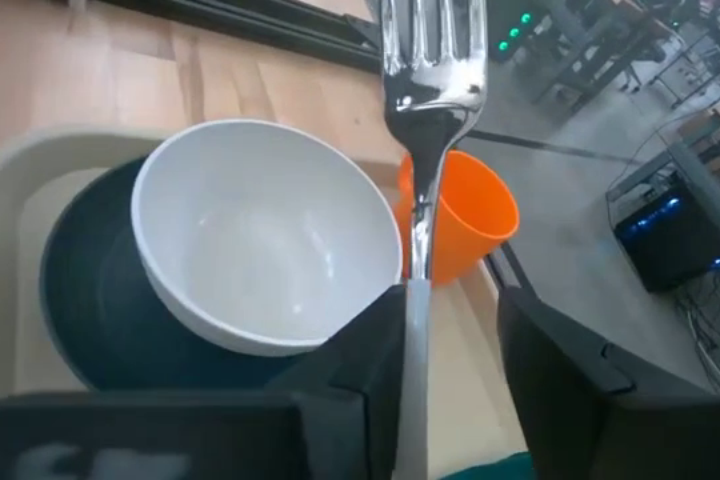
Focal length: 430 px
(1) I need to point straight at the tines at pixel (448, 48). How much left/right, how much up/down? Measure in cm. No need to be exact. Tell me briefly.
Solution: Just 0 centimetres to the left and 6 centimetres up.
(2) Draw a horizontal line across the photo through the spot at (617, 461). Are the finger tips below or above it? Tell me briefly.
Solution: In the photo, the finger tips are above the spot at (617, 461).
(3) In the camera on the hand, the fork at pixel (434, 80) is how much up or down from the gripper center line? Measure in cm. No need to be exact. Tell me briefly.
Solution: Nudge it 5 centimetres up.
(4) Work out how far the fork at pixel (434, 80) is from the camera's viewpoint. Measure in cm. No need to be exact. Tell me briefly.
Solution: Depth: 11 centimetres.
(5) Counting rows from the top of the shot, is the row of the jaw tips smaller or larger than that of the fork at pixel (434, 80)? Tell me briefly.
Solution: The row number is larger for the jaw tips.
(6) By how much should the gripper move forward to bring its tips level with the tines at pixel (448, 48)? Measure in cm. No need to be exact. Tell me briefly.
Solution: Approx. 2 centimetres.
